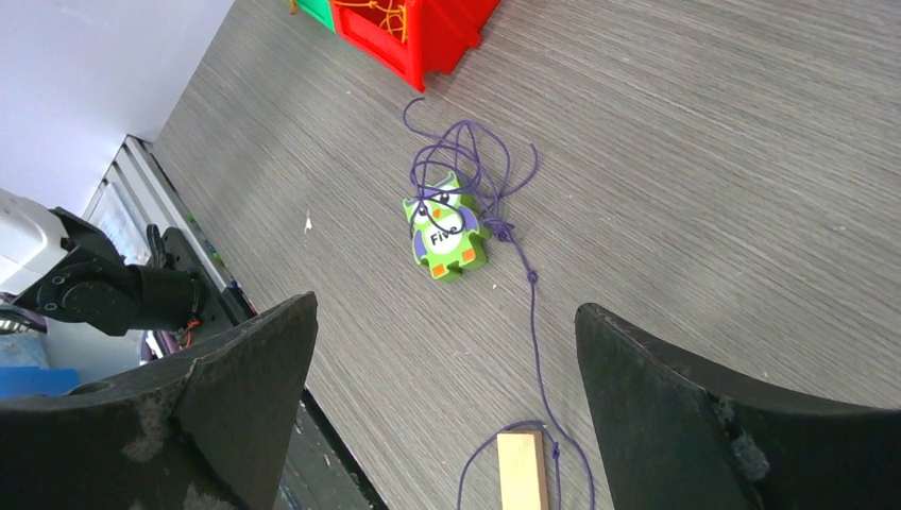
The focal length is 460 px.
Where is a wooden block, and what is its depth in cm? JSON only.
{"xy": [521, 446], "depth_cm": 27.3}
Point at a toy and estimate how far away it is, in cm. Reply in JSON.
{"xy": [448, 233], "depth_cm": 30.4}
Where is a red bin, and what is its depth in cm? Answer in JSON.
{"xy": [418, 34], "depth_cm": 31.2}
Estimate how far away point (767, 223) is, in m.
0.24
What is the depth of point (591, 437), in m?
0.27
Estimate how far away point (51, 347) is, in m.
0.63
